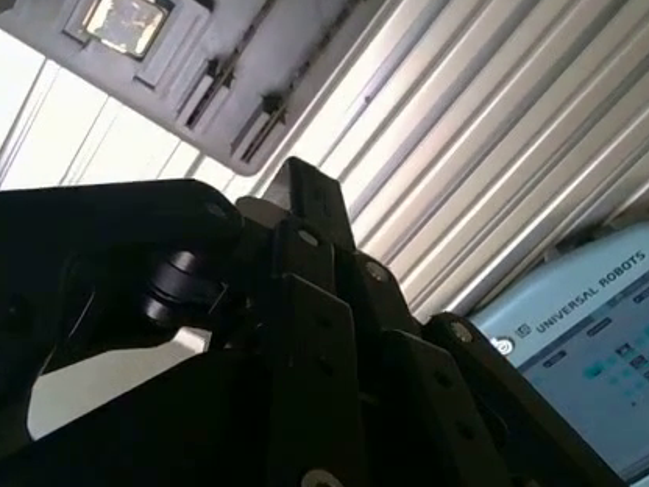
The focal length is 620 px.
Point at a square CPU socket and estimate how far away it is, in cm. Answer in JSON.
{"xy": [124, 21], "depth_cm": 31.8}
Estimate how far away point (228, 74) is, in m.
0.336
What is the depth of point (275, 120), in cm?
34.0
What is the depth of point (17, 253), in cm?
8.1
